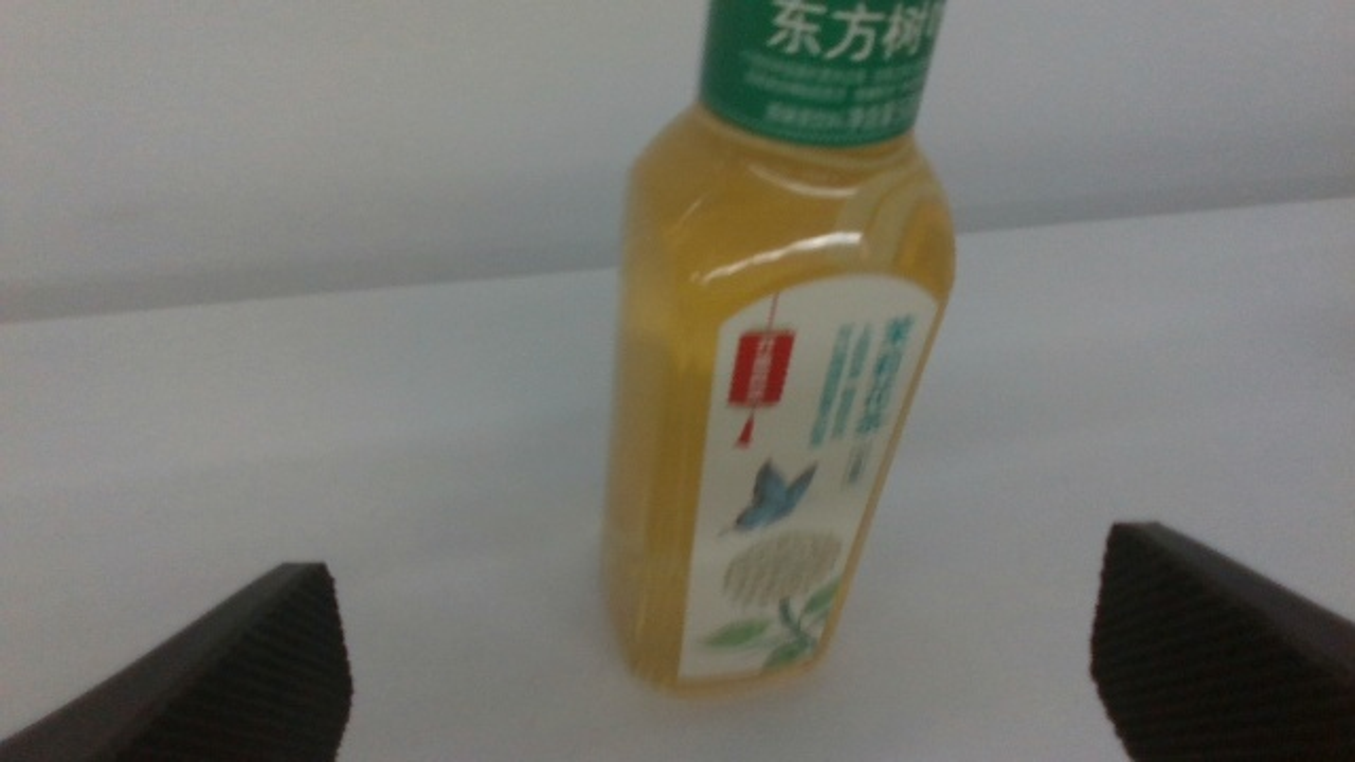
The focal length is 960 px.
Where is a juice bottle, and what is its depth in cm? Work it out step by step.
Location: (784, 403)
Edges: (622, 333), (928, 353)
Size in the image = √((928 − 622)² + (353 − 333)²) = 307 px
Actual size ≈ 6.2 cm
Distance from the camera = focal length × actual size / size in the image = 960 × 6.2 / 307 = 19.4 cm
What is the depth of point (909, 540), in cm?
29.9
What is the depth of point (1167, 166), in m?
0.49
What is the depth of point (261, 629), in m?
0.10
